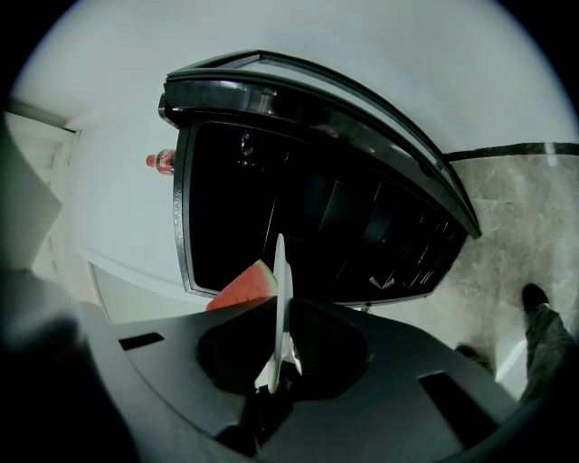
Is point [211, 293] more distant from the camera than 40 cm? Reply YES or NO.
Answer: NO
